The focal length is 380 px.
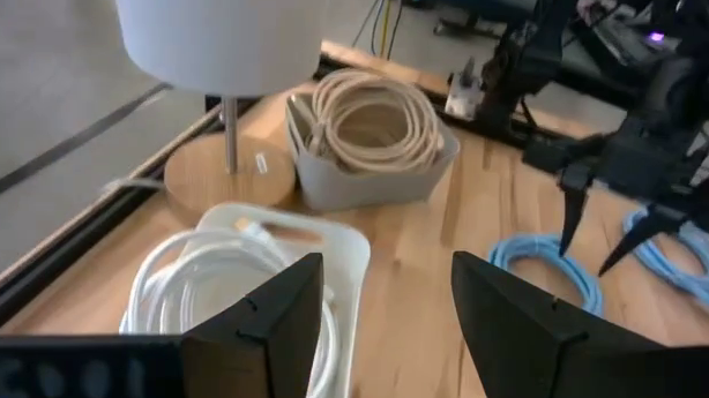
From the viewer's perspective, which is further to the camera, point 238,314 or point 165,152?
point 165,152

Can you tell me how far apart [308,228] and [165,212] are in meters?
0.184

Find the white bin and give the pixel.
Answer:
[327, 249]

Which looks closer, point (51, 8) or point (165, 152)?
point (165, 152)

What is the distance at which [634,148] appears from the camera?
0.296 m

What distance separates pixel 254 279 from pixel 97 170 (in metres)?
1.791

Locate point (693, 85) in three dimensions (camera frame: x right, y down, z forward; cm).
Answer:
(27.2, -9.1, 29.8)

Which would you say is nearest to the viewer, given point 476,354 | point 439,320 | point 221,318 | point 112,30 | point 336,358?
point 221,318

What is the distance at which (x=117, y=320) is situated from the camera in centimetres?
31.1

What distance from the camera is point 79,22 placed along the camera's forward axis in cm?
265.5

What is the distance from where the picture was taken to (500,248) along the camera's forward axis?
0.433 m

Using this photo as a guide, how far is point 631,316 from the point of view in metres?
0.413

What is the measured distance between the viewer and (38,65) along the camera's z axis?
2.200 meters

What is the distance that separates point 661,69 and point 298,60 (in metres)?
0.303

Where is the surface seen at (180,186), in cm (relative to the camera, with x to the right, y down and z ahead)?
(-18.1, -1.3, 38.7)

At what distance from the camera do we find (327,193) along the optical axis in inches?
16.53

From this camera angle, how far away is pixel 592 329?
0.202ft

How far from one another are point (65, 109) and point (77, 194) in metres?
0.693
